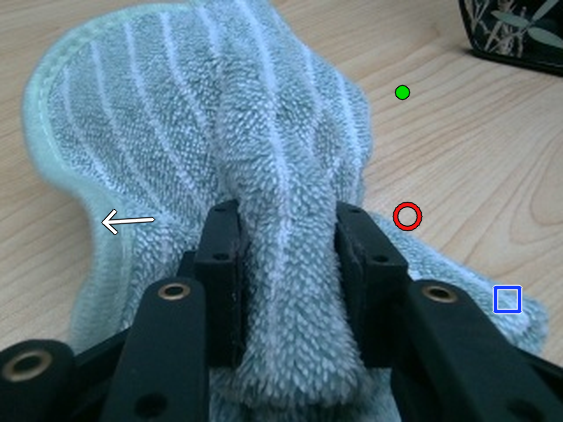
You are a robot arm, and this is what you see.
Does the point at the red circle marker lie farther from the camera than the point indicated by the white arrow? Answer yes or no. Yes.
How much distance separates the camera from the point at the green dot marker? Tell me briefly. Roughly 20.7 centimetres.
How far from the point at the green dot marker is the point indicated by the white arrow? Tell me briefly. Straight line: 16.7 centimetres.
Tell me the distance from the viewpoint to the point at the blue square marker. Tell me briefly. Approximately 9.1 centimetres.
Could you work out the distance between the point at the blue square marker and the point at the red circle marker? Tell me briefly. It comes to 6.3 centimetres.
